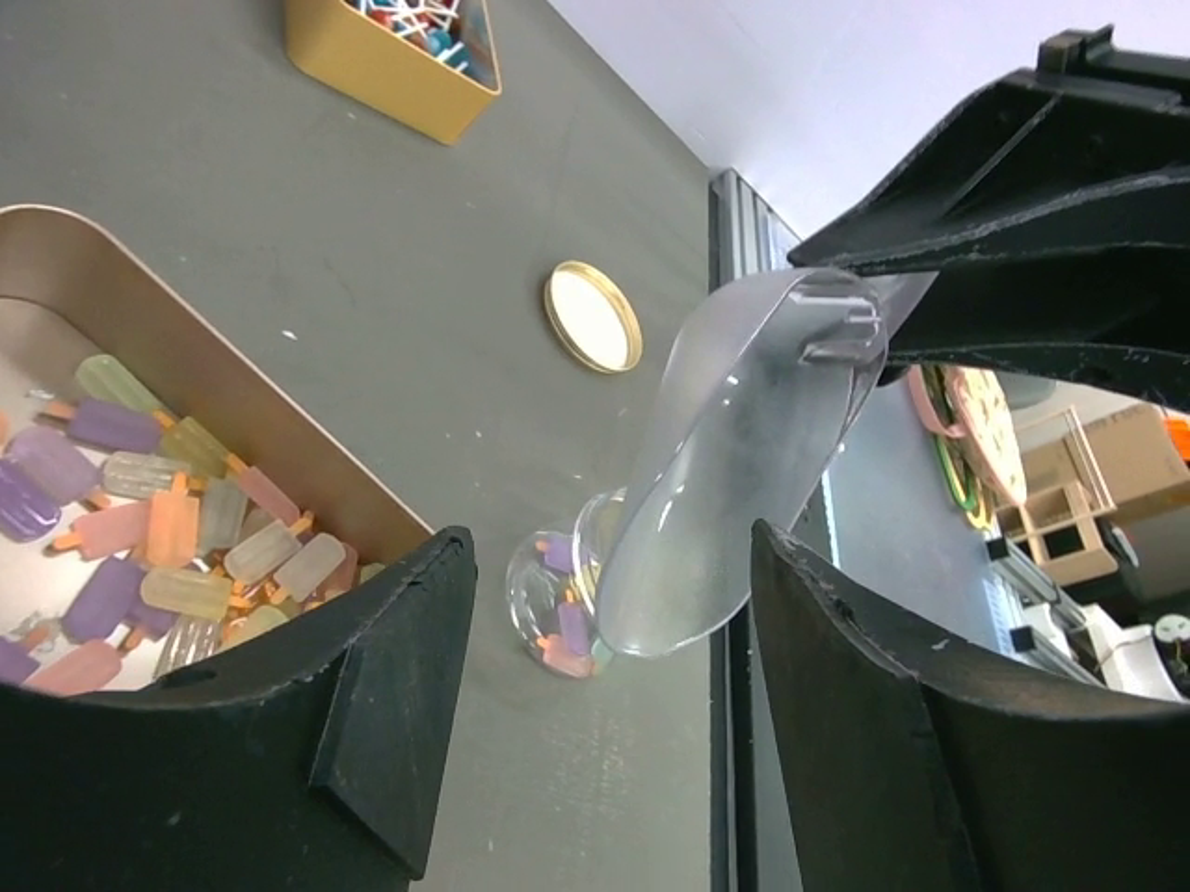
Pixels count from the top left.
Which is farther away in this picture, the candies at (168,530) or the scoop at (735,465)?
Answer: the candies
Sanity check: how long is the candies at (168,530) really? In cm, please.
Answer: 3.3 cm
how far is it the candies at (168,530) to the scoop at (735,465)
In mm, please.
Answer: 201 mm
